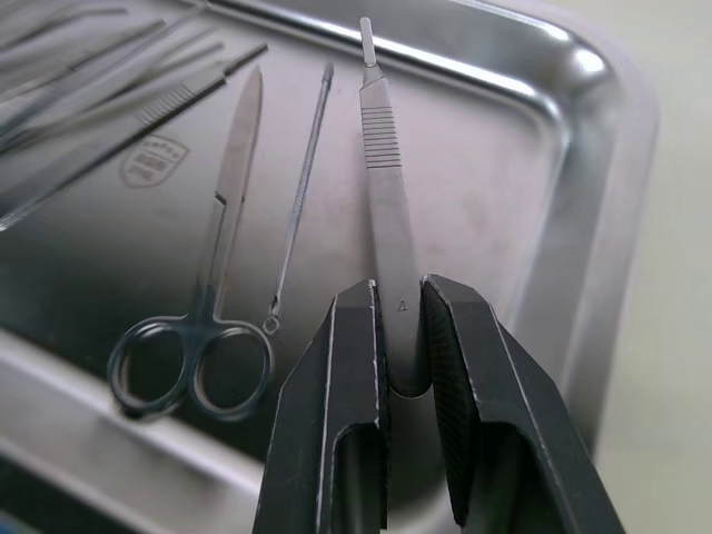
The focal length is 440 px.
the point at (261, 78) distance to camera	16.3 cm.
camera depth of the point at (205, 147)	14.8 cm.
sensor-to-point at (564, 314) distance	11.4 cm.
closer one (the point at (457, 378), the point at (19, 151))	The point at (457, 378).
sensor-to-point at (194, 107) distance	15.9 cm.
distance from camera to the point at (512, 67)	15.6 cm.
